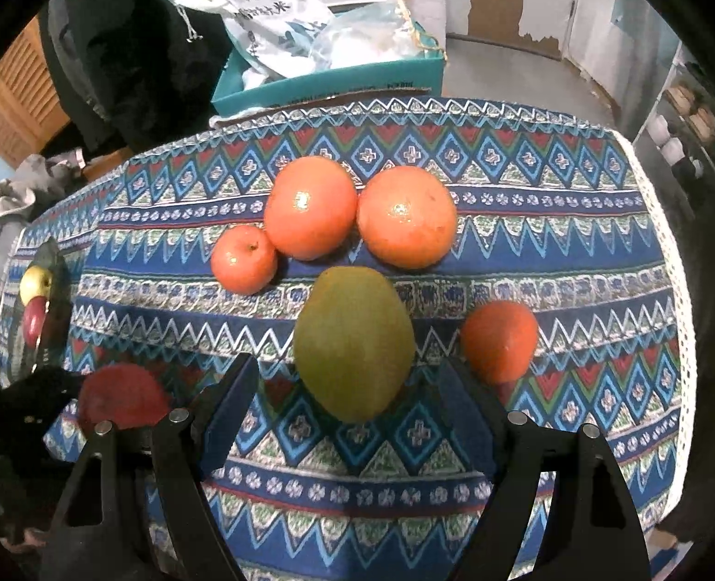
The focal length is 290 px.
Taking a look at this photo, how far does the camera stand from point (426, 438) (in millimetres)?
152

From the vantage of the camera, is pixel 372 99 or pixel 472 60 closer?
pixel 372 99

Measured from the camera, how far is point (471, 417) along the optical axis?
79 millimetres

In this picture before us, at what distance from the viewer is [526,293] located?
174 mm

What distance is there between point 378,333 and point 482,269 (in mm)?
103

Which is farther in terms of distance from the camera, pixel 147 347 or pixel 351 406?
pixel 147 347

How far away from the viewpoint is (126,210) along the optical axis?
22.2 cm

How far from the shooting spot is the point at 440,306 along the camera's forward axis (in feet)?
0.597

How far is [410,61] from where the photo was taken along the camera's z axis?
0.963ft

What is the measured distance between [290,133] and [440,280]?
0.180 metres

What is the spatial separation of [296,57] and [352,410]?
49.3cm

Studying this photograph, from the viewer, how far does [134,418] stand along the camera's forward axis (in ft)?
0.391

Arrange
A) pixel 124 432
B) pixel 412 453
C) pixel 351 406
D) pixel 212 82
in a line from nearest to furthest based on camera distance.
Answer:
pixel 124 432 → pixel 351 406 → pixel 412 453 → pixel 212 82

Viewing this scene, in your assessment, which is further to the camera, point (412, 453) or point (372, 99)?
point (372, 99)

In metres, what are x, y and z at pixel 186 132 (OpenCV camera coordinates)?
(-0.471, -0.441, 0.598)

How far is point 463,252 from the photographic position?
19.2 centimetres

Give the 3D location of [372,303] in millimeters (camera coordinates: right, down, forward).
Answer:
(7, 6, 131)

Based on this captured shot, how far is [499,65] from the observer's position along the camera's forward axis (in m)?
0.841

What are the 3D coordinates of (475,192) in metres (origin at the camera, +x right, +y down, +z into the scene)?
(0.094, -0.077, 0.203)

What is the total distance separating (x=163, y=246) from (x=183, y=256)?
0.099ft

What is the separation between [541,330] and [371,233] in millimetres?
131

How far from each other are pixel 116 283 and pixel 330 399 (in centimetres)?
23.3

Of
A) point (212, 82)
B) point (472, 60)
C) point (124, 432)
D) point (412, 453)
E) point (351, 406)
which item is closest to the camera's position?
point (124, 432)
